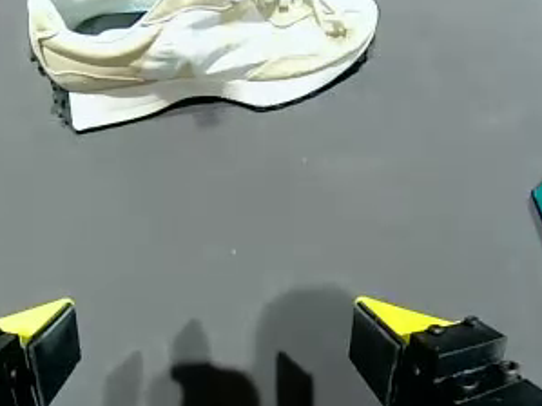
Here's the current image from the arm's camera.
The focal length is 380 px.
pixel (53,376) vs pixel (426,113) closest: pixel (53,376)
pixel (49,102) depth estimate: 0.300 m
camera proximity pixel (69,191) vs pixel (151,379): pixel (151,379)
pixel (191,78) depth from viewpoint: 0.273 m
